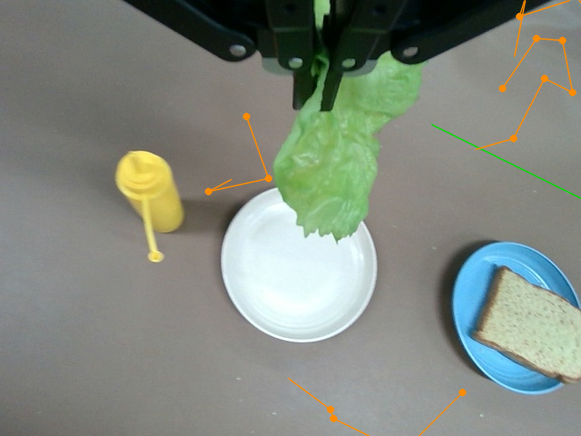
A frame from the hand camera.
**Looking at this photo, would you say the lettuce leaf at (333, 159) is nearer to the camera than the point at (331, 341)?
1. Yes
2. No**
1. Yes

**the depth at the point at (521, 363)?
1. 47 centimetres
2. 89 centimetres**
1. 47 centimetres

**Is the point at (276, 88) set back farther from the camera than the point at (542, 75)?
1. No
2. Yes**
1. No

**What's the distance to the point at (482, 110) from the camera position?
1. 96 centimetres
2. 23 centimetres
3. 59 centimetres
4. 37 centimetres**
3. 59 centimetres

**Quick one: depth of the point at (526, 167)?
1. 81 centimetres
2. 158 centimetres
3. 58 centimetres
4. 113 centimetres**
3. 58 centimetres

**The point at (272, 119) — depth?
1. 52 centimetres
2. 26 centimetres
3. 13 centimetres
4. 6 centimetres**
1. 52 centimetres

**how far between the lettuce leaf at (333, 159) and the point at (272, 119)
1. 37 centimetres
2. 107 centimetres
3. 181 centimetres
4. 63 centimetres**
1. 37 centimetres

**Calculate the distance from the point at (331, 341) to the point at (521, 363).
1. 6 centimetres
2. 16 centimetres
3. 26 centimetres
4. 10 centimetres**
3. 26 centimetres

